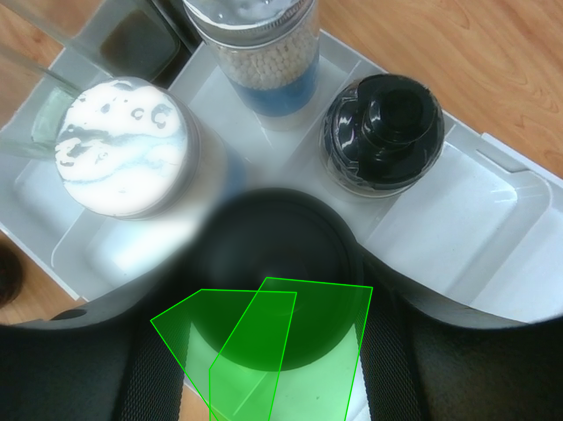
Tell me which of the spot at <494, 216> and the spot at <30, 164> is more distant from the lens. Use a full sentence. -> Comparing how far the spot at <494, 216> and the spot at <30, 164> are from the camera, the farther is the spot at <30, 164>.
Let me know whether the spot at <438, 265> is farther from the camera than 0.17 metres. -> Yes.
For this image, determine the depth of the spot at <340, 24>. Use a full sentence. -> In this image, the depth of the spot at <340, 24> is roughly 0.280 metres.
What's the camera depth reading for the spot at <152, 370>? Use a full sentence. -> The range from the camera to the spot at <152, 370> is 0.088 metres.
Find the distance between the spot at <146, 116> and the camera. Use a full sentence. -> The camera's distance to the spot at <146, 116> comes out to 0.131 metres.
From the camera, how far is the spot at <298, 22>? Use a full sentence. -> From where the picture was taken, the spot at <298, 22> is about 0.140 metres away.
